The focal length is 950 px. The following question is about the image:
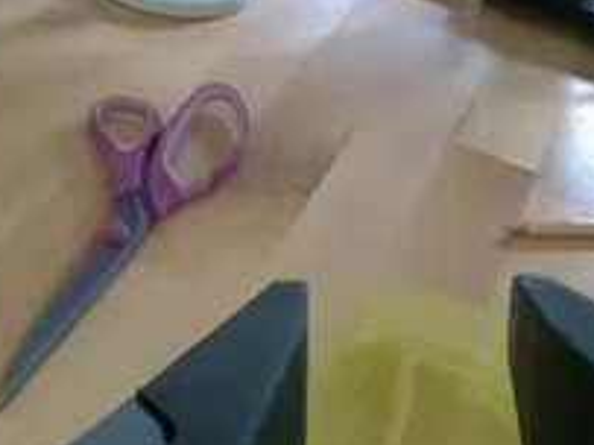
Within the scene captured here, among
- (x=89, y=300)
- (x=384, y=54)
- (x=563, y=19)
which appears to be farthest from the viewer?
(x=563, y=19)

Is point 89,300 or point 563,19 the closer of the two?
point 89,300

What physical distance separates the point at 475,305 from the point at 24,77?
0.25 m

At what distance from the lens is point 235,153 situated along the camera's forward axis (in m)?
0.45

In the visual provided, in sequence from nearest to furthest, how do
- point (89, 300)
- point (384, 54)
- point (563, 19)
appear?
point (89, 300) → point (384, 54) → point (563, 19)

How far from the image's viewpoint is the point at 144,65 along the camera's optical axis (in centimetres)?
50.6

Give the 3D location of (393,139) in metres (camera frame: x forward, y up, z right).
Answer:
(0.503, 0.045, 0.051)

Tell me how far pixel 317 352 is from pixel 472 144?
7.34 inches

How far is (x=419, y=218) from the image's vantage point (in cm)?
45.7

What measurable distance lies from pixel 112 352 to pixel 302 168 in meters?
0.15

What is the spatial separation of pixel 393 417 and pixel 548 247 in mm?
144

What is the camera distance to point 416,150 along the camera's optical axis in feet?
1.64

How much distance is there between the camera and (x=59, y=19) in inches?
20.64

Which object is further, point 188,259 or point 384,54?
point 384,54

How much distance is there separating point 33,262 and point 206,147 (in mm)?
113

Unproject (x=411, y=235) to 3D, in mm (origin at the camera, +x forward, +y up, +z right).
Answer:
(445, -5, 53)

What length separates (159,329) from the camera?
37.0 cm

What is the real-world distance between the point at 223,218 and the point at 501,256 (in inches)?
5.19

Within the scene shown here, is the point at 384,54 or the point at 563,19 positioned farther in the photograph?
the point at 563,19

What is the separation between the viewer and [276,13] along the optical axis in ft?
1.91

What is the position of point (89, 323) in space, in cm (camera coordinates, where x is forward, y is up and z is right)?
(36.5, -3.8, -8.0)

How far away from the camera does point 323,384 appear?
36.3 cm

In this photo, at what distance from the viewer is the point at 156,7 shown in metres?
0.54
